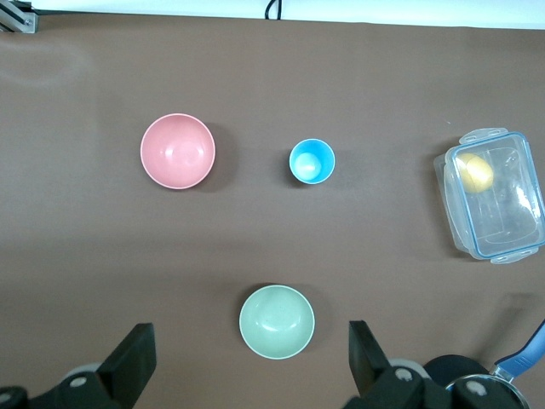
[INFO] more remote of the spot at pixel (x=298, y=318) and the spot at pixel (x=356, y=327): spot at pixel (x=298, y=318)
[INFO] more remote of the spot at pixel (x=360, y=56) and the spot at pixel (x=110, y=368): spot at pixel (x=360, y=56)
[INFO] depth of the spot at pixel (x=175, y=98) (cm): 63.8
